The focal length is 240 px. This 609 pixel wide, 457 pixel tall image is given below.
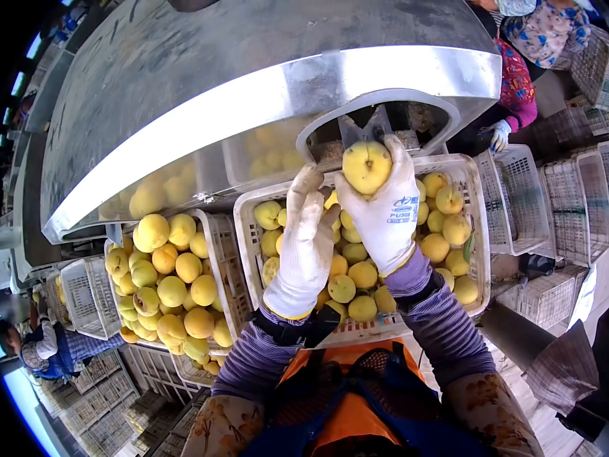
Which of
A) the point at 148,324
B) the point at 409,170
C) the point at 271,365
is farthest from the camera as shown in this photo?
the point at 148,324

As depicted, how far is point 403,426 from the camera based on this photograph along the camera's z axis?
0.15 m

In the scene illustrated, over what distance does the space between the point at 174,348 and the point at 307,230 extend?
20.37 inches

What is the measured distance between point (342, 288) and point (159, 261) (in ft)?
1.38

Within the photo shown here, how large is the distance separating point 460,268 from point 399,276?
28.8 centimetres

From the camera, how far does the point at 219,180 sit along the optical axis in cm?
48.1

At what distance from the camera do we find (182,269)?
18.88 inches

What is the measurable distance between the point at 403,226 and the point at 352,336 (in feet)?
1.01

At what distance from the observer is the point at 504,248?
77.4 centimetres

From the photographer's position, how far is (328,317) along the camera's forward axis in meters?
0.29

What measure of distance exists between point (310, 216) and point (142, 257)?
0.48 m

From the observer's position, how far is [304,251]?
9.47 inches

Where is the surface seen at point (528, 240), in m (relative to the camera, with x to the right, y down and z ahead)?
(1.194, 0.052, 0.823)

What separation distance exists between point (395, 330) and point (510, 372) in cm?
226.3

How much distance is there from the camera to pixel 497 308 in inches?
43.28

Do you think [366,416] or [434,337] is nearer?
[366,416]

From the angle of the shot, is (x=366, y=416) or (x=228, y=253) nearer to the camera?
(x=366, y=416)

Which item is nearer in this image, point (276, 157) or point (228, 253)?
point (276, 157)

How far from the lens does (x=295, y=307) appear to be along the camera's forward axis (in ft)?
0.88

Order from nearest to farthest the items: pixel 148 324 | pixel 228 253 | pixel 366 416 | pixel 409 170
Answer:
pixel 366 416 → pixel 409 170 → pixel 148 324 → pixel 228 253

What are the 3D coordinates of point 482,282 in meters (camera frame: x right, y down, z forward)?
(0.384, 0.117, 0.393)

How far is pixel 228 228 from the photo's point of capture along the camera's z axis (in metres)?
0.60

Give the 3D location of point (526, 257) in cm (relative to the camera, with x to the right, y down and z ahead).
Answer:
(159.0, 19.9, 110.9)
